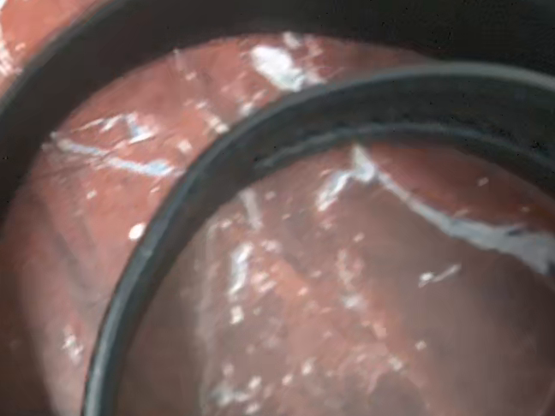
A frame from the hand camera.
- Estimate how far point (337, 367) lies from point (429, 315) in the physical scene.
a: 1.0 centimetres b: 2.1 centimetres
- b
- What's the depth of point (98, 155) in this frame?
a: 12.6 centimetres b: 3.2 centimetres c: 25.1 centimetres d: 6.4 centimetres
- a
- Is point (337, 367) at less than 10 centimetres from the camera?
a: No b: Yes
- a
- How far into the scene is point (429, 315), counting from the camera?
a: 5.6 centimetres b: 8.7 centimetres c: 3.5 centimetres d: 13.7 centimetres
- d
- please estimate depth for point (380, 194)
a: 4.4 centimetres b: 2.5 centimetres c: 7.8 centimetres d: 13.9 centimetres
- d
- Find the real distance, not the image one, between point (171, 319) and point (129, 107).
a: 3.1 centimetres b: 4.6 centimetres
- b
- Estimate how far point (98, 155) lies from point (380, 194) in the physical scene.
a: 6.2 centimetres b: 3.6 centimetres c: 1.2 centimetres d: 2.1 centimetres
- a
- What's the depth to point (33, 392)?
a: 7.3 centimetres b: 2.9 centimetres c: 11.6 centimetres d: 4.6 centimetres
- c
